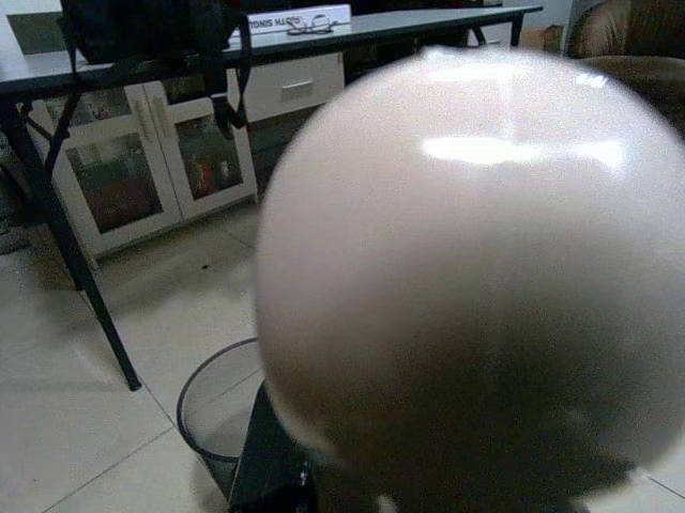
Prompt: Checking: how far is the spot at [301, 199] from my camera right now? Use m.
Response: 0.067

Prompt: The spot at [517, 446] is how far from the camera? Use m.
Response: 0.061

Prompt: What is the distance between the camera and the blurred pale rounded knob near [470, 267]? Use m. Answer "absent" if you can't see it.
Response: 0.055

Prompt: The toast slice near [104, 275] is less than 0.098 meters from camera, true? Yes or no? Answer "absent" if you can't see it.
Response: absent

